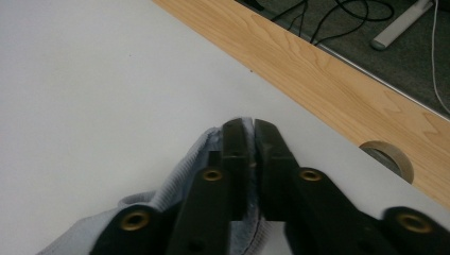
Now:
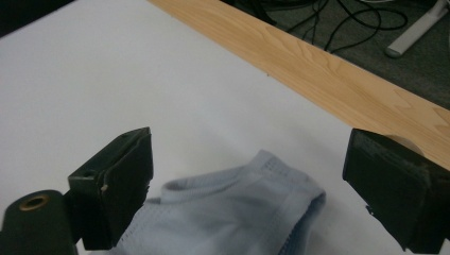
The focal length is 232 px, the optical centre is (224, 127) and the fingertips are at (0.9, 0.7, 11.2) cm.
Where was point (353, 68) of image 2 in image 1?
[343, 65]
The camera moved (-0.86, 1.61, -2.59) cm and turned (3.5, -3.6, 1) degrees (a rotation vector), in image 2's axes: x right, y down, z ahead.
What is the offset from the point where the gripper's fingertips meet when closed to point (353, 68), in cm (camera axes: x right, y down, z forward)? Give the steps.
Same point in image 1: (343, 65)
Lens distortion: small
Corrected for the turn = (343, 65) rotated by (-3.5, 3.6, -1) degrees = (359, 76)
Parallax in y = 76 - 68 = 8 px, too small to triangulate
Depth ≈ 29.3 cm
Right of the camera ≈ 16.5 cm
Down from the camera ≈ -7.5 cm
From the fingertips = (right, down, depth) - fingertips = (16.5, -7.5, 29.3) - (0.9, 0.7, 11.2) = (15.6, -8.2, 18.1) cm
Would closing now pinch that exact spot? no
